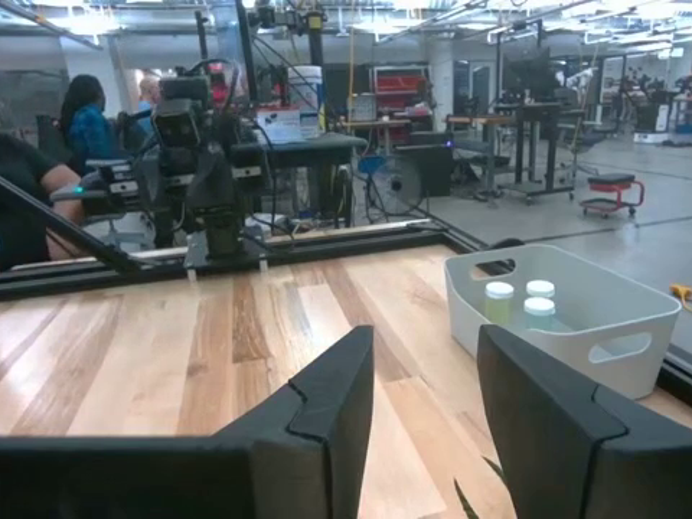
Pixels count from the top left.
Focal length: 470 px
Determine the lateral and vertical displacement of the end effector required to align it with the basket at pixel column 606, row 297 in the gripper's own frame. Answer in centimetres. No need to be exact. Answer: right: 21 cm, then down: 14 cm
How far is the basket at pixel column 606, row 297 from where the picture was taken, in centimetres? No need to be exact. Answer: approximately 46 cm
